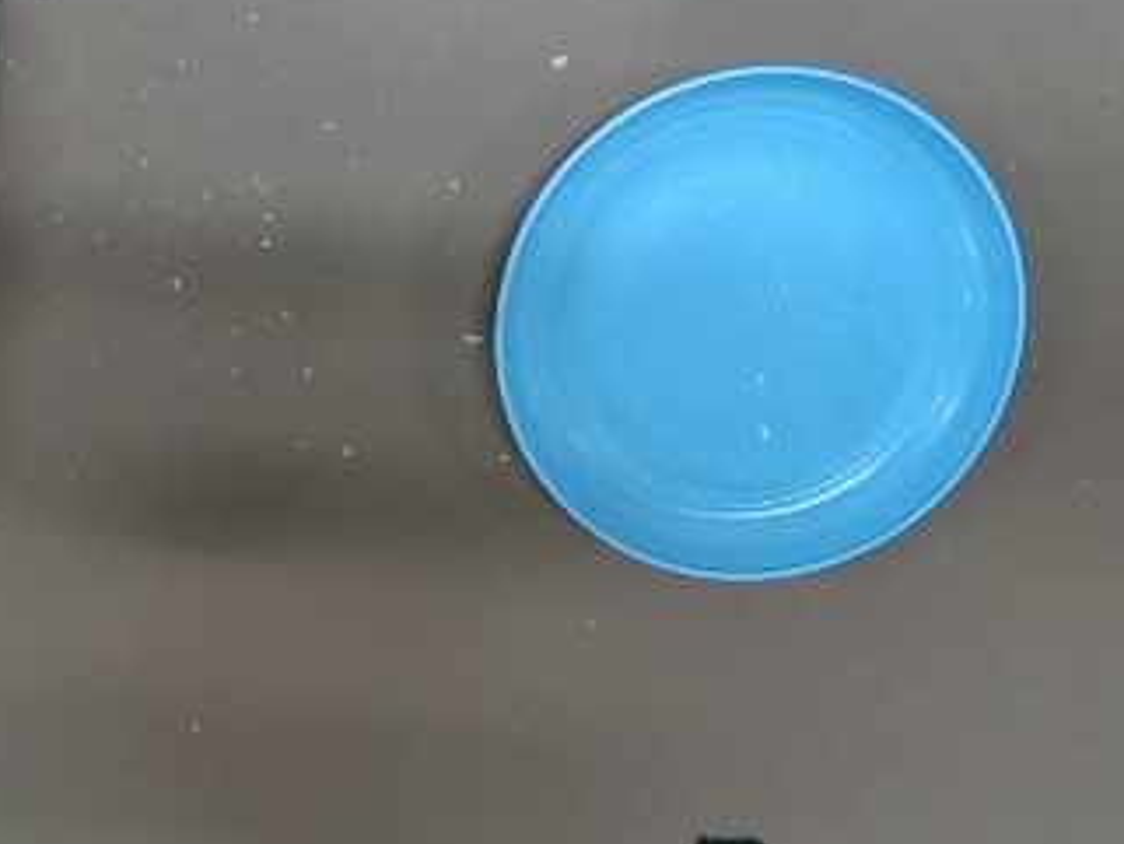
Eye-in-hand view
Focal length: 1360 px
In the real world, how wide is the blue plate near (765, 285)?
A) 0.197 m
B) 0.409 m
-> A
